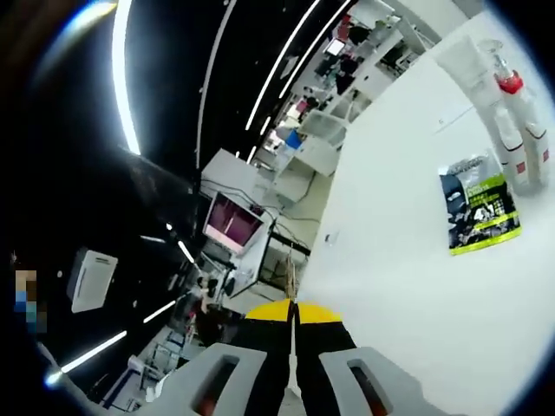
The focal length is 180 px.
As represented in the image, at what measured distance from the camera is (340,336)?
2.65 inches

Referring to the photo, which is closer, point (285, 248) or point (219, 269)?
point (219, 269)

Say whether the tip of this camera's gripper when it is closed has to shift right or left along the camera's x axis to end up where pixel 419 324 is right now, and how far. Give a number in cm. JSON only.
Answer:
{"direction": "right", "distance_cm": 15.5}

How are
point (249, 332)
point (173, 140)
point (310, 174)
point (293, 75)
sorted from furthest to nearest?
point (293, 75), point (310, 174), point (173, 140), point (249, 332)

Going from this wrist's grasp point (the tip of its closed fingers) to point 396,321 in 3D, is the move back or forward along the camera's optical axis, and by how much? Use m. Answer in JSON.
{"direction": "forward", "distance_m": 0.070}

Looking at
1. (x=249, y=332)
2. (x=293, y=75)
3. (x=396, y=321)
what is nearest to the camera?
(x=249, y=332)

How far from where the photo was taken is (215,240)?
0.875 m

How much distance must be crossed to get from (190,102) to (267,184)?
95.60 inches

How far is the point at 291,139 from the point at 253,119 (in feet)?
9.647

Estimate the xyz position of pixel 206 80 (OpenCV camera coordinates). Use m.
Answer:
(-1.301, -2.154, 2.054)

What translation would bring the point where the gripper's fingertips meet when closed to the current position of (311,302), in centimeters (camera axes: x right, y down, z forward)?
(4.3, 15.3, 29.0)

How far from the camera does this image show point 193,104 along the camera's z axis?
234.8 cm

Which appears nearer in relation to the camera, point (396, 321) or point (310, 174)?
point (396, 321)

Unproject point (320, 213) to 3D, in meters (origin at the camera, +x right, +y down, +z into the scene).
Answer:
(0.443, -0.056, 2.637)

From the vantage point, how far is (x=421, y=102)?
0.361m

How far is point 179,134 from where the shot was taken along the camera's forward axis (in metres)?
2.602

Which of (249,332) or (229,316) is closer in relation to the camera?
(249,332)

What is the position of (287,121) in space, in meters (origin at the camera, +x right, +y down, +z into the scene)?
(-0.073, -2.933, 5.084)

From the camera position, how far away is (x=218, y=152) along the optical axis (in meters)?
4.515

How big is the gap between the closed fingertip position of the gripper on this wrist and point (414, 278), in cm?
19.2

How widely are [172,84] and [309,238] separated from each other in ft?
9.189

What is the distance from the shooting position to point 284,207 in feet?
15.253

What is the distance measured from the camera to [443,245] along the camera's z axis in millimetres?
189

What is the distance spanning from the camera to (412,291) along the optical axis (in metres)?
0.203

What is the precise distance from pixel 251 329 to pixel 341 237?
1.394 feet

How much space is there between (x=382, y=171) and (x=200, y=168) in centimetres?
482.5

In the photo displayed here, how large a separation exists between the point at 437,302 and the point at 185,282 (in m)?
5.680
